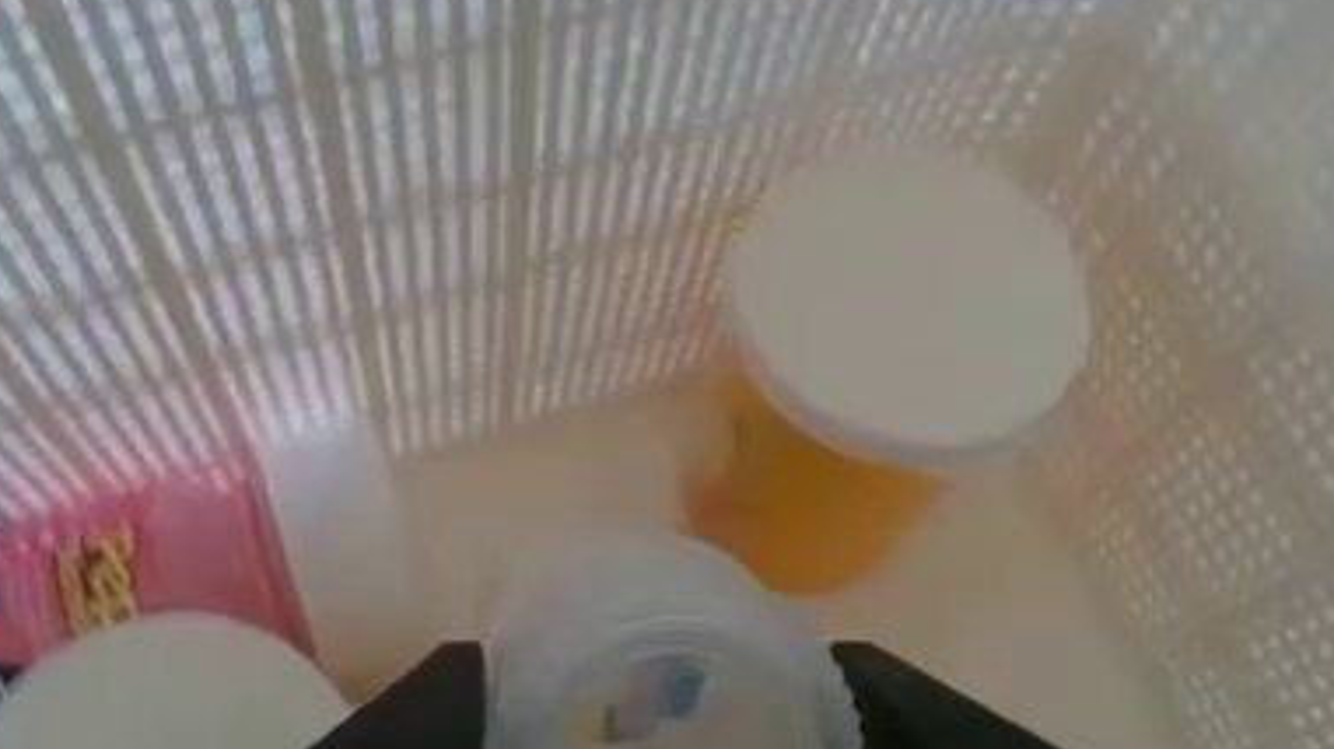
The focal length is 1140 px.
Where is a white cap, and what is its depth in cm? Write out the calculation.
Pixel: (908, 306)
Edge pixels: (730, 295), (1087, 319)
Size in the image = √((1087 - 730)² + (319 - 295)²) = 358 px
Real size ≈ 5.0 cm
Depth = focal length · real size / size in the image = 1140 · 5.0 / 358 = 15.9 cm
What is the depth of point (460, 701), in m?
0.091
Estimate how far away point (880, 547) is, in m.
0.190
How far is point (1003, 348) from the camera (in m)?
0.154
